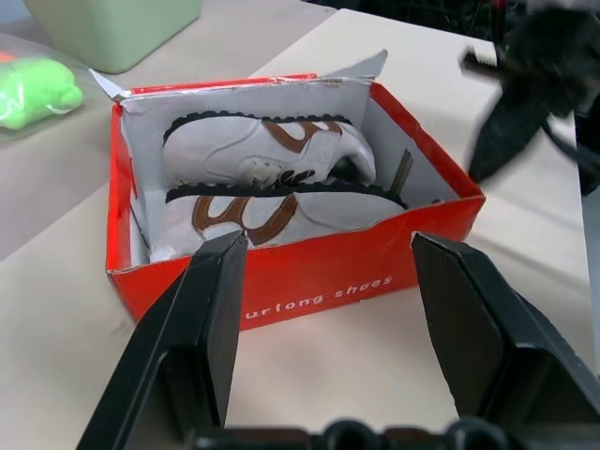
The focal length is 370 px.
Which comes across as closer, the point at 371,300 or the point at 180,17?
the point at 371,300

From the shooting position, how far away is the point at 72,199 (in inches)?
11.41

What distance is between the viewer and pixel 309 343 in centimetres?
22.0

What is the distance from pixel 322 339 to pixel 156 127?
0.186 metres

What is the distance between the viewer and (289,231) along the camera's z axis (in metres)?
0.228

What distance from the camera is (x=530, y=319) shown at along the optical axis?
64 millimetres

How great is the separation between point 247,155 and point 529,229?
237mm

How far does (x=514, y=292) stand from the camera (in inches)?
2.70

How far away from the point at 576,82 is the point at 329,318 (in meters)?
0.184

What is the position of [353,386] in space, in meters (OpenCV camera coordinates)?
(0.031, 0.090, 0.204)

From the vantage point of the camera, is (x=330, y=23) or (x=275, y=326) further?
(x=330, y=23)

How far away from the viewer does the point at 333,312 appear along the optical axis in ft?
0.771

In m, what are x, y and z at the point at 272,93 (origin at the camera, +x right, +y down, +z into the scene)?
(-0.019, -0.098, 0.271)

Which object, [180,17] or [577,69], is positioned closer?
[577,69]

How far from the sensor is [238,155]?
0.847 ft

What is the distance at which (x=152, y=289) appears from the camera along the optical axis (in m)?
0.167

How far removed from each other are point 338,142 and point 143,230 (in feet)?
0.495

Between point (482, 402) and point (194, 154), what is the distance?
0.229m

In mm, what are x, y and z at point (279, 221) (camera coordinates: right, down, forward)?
(-12, -2, 228)

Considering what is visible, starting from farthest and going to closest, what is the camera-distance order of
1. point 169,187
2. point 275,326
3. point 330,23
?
1. point 330,23
2. point 169,187
3. point 275,326

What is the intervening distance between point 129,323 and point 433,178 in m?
0.208

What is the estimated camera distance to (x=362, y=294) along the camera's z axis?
0.234m

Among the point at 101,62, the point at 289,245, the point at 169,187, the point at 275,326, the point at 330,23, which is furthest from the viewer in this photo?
the point at 330,23
